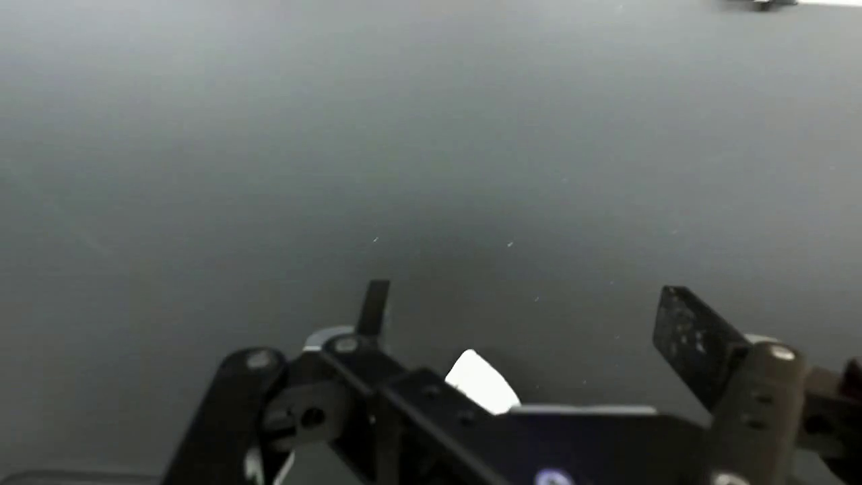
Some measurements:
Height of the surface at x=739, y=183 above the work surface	0.0 cm
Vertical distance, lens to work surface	43.0 cm
